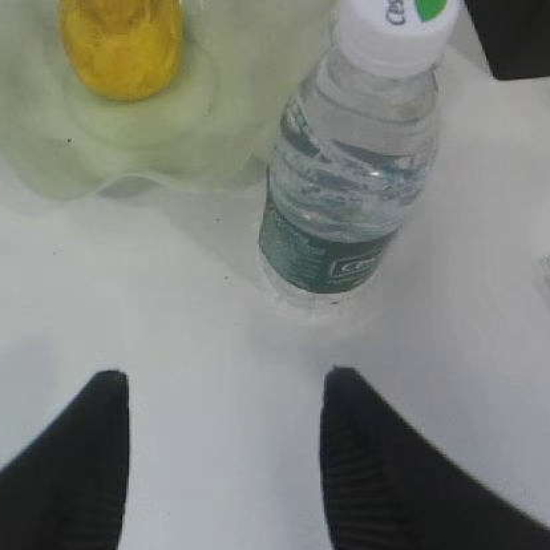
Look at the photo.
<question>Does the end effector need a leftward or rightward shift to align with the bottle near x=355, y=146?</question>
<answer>Right, as far as I can tell.</answer>
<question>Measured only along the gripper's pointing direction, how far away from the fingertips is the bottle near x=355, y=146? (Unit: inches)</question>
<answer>About 4.3 inches, forward only.</answer>
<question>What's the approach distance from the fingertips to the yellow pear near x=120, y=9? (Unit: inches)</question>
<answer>About 9.5 inches along the axis.</answer>
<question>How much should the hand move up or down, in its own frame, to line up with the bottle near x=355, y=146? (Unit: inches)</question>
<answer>It's 1.0 inches up in the gripper's frame.</answer>
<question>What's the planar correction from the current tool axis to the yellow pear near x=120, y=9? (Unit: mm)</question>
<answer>It's 49 millimetres left and 65 millimetres up.</answer>
